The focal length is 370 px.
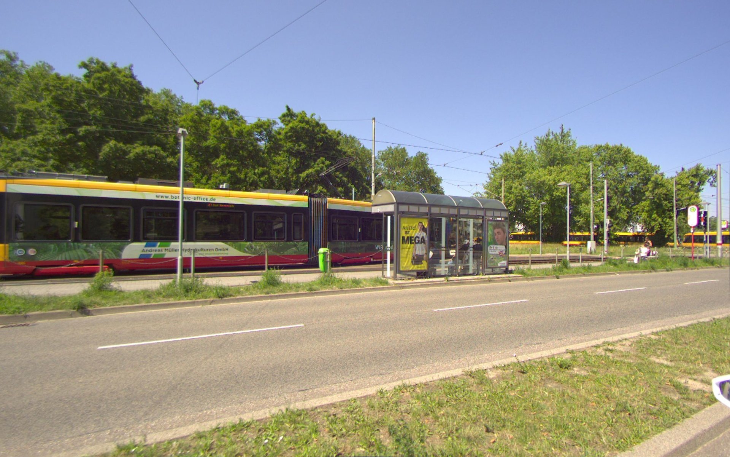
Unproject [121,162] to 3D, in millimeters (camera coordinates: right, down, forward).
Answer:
(-19768, -5270, 29991)

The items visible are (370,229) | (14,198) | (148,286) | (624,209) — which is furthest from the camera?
(624,209)

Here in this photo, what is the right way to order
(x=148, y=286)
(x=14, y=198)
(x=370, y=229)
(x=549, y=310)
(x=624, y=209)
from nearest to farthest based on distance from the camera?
(x=549, y=310)
(x=148, y=286)
(x=14, y=198)
(x=370, y=229)
(x=624, y=209)

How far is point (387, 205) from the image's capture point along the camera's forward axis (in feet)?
42.3

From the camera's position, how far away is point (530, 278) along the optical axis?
1443cm

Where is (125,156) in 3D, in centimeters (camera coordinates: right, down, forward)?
(-1991, -592, 3075)

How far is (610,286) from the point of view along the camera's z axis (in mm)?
12109

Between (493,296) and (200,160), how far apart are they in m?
34.4

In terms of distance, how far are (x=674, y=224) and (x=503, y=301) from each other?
6736cm

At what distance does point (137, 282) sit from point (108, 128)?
26.4m

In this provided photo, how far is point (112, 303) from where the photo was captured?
8.17 meters

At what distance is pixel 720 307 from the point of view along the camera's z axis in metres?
8.35

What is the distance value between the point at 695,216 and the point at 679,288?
23900mm

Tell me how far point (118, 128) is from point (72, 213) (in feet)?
75.0

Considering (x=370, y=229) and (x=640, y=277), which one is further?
(x=370, y=229)

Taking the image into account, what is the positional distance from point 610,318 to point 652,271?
1482 centimetres

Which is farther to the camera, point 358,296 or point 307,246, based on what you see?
point 307,246

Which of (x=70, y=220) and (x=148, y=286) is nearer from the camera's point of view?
(x=148, y=286)

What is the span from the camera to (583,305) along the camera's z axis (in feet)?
27.8

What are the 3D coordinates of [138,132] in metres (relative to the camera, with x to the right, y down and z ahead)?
(-20.35, -8.41, 33.29)

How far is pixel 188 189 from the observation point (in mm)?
14843

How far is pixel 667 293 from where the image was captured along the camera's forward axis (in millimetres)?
10597

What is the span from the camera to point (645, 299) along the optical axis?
954cm
